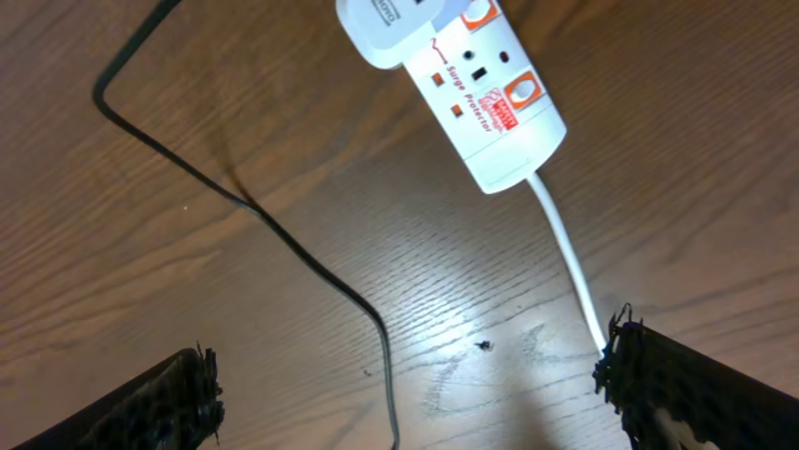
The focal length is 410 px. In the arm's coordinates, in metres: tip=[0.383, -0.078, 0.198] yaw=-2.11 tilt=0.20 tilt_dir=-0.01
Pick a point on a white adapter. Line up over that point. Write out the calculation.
White adapter: pixel (462, 55)
Going straight down, the gripper lands at: (426, 199)
Offset right in the image ≈ 0.020 m
Offset up in the image ≈ 0.093 m
Image right, in the arm's axes = (cos(yaw), sin(yaw)) = (cos(-2.11), sin(-2.11)) = (-0.513, -0.858)
Image up, in the arm's axes = (-sin(yaw), cos(yaw)) = (0.858, -0.513)
Move = offset right * image right + offset up * image up = 0.020 * (-0.513, -0.858) + 0.093 * (0.858, -0.513) = (0.070, -0.065) m
Target = tip + move = (0.383, -0.078) + (0.070, -0.065) = (0.453, -0.143) m
Length of the move = sqrt(0.070^2 + (-0.065)^2) = 0.096 m
Lined up before the move (within 0.02 m)? 0.096 >= 0.02, so no
